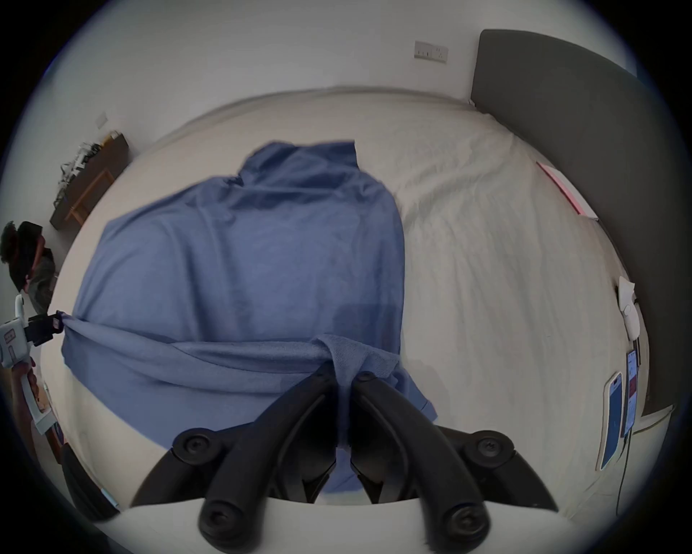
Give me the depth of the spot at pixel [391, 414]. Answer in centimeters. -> Approximately 6.1 centimeters
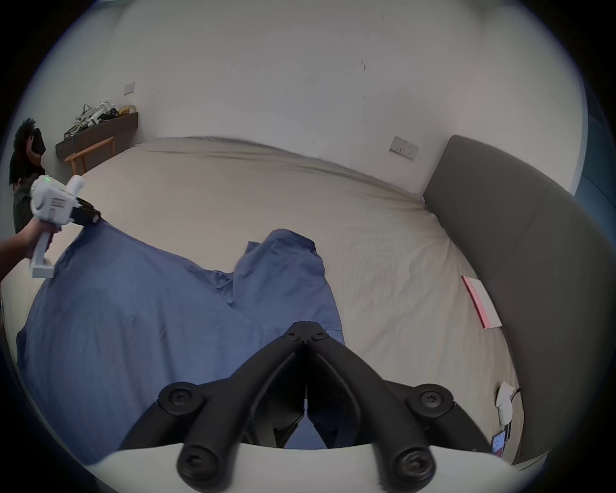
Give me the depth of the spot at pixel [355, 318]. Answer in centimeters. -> Approximately 29.6 centimeters
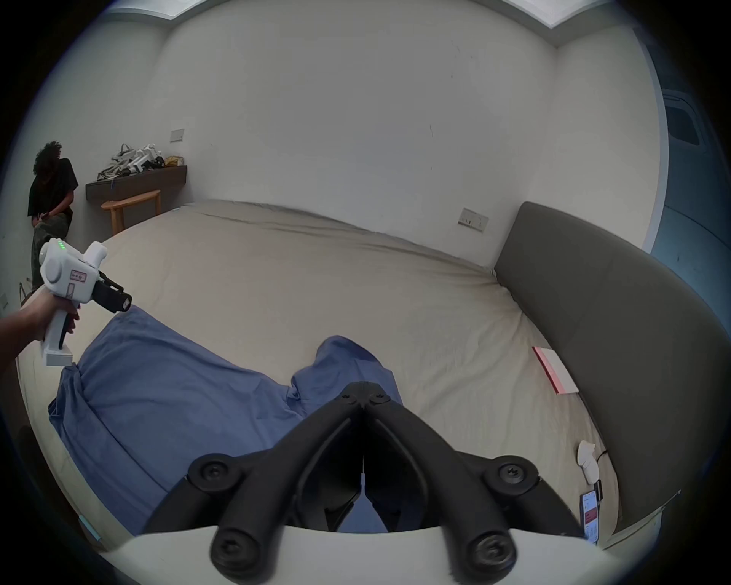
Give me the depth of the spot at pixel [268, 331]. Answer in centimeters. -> Approximately 42.0 centimeters
